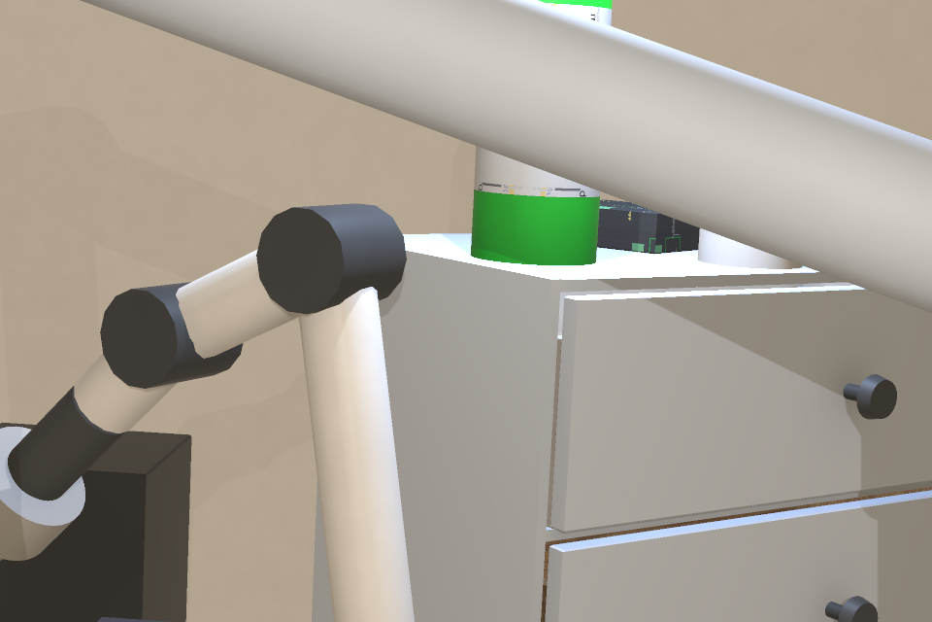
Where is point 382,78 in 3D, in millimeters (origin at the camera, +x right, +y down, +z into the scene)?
(-32, -88, 638)

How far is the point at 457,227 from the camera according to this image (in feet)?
12.963

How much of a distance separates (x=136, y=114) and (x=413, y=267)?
290.1cm

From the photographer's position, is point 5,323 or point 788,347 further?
point 5,323

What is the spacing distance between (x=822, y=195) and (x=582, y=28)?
109mm

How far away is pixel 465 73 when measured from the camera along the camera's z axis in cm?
62.8

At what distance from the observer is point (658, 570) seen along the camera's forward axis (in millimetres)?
963

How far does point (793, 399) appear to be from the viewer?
39.68 inches

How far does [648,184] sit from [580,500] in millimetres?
329

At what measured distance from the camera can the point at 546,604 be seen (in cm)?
93.3

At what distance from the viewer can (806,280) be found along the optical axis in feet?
3.337

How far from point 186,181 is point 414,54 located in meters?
3.268

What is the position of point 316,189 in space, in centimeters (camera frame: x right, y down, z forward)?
(-34.7, -28.2, 388.4)

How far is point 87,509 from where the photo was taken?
3.088 metres

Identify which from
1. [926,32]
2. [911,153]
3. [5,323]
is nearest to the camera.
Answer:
[911,153]

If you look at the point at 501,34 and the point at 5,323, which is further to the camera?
the point at 5,323

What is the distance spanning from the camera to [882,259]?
616 millimetres

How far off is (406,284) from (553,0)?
0.193 m

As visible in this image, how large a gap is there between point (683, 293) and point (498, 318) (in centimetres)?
10.6

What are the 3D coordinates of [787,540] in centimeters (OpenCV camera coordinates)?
(19.6, 14.0, 102.2)

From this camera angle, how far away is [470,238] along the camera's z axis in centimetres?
112.7

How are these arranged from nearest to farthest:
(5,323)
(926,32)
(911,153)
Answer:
(911,153) → (5,323) → (926,32)
